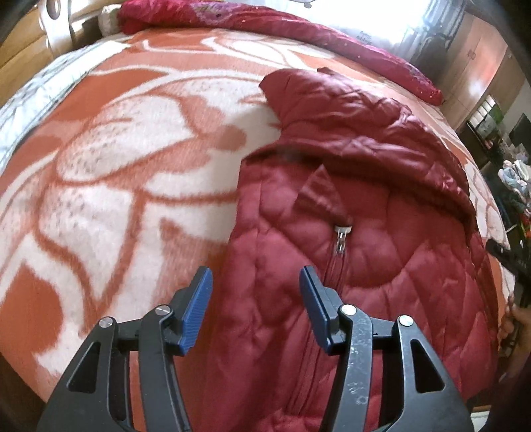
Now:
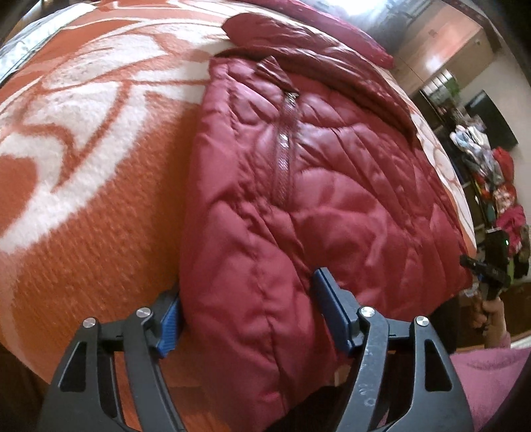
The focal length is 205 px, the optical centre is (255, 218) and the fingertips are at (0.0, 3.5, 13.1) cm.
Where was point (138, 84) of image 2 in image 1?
[153, 203]
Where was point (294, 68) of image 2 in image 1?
[347, 170]
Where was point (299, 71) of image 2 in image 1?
[353, 173]
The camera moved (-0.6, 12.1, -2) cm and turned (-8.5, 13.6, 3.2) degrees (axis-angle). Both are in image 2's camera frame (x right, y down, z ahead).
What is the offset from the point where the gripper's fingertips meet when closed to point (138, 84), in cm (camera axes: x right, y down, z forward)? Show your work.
Match in image 1: (153, 203)
Lens distortion: too large to triangulate
Depth by eye ≈ 17.0 cm
Right of the camera ≈ -13.4 cm
Down from the camera ≈ -15.3 cm
From the fingertips = (right, down, depth) - fingertips = (-13.4, -15.3, 17.0) - (0.0, 3.5, 13.1) = (-13.4, -18.8, 3.9) cm
Would the fingertips close on that exact spot? no
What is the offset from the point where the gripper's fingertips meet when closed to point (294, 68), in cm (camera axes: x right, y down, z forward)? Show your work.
Match in image 1: (347, 170)
Lens distortion: too large to triangulate
Depth by eye ≈ 21.5 cm
Right of the camera ≈ 5.1 cm
Down from the camera ≈ -19.7 cm
From the fingertips = (right, down, depth) - fingertips = (5.1, -19.7, 21.5) - (0.0, 3.5, 13.1) = (5.1, -23.2, 8.4) cm
Would the fingertips close on that exact spot? no
